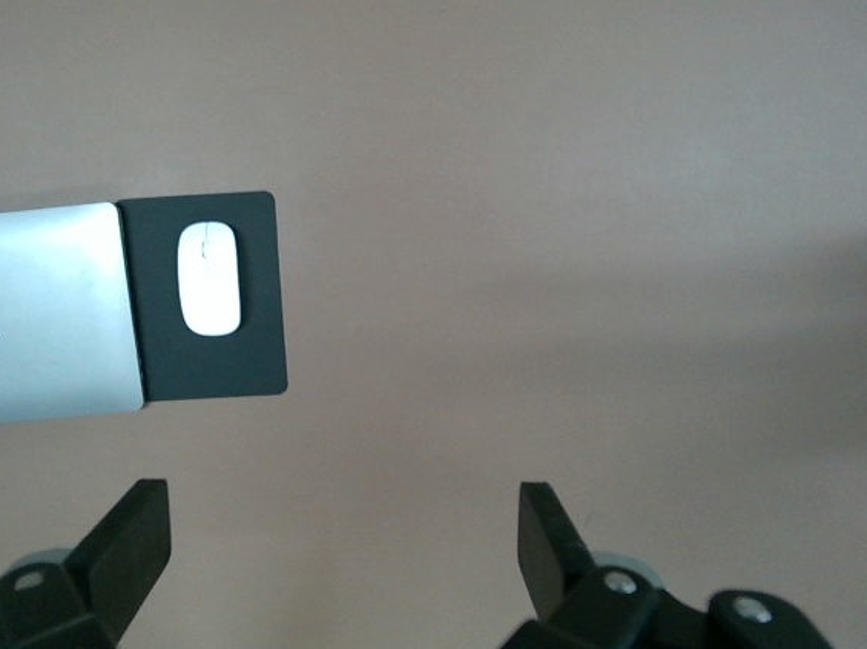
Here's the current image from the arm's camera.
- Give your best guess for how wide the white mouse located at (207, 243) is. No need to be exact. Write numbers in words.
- fifty-nine millimetres
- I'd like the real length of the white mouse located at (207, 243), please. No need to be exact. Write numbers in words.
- one hundred fourteen millimetres
